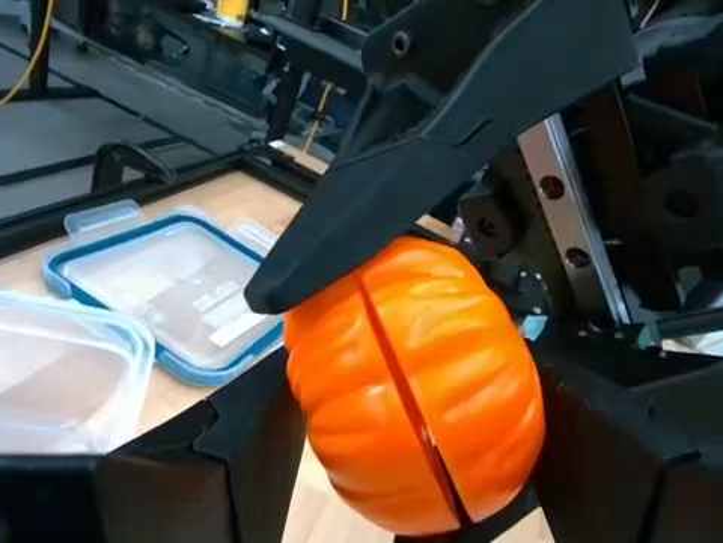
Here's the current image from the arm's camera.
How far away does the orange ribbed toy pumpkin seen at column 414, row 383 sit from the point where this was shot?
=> It's roughly 68 mm from the lens.
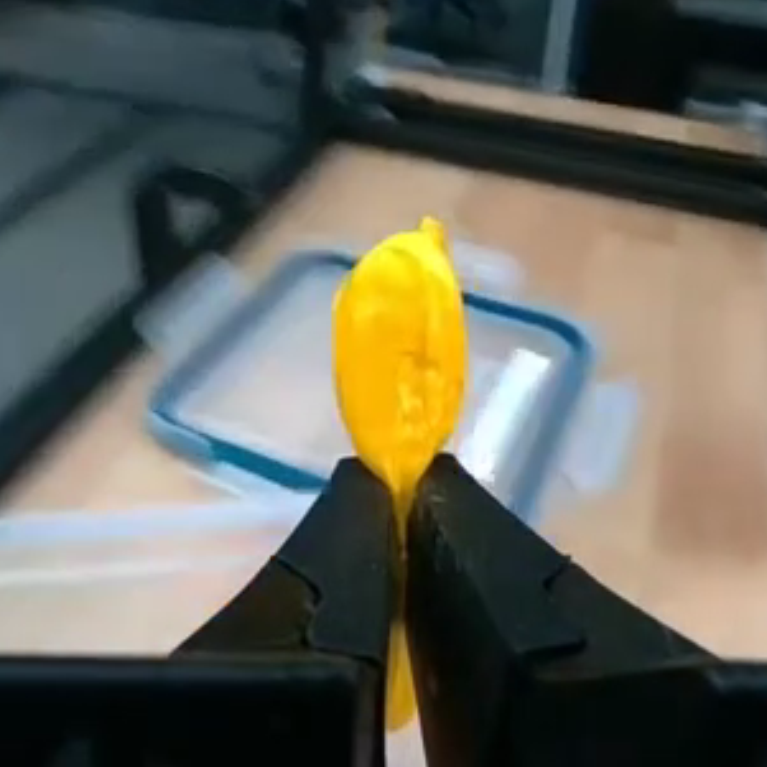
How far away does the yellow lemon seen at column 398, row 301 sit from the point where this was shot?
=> It's roughly 94 mm from the lens.
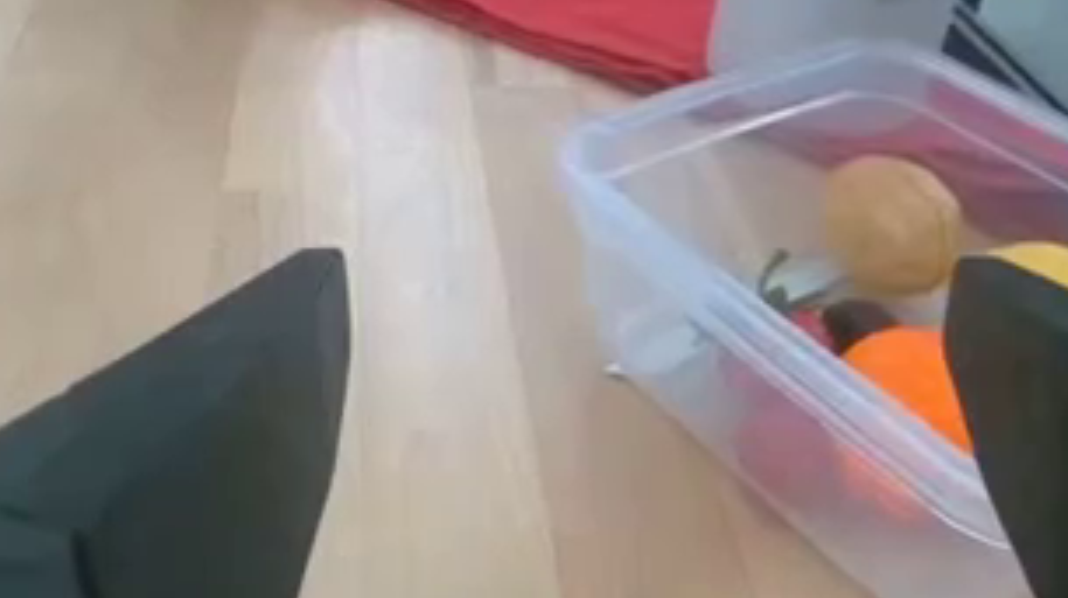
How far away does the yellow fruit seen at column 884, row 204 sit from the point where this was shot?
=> It's roughly 371 mm from the lens.
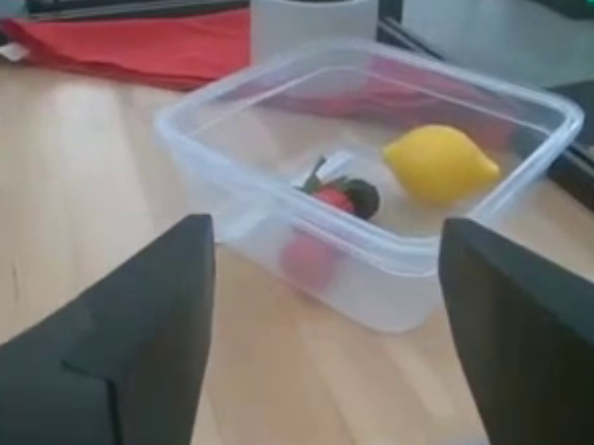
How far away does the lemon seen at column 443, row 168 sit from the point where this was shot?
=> It's roughly 364 mm from the lens.
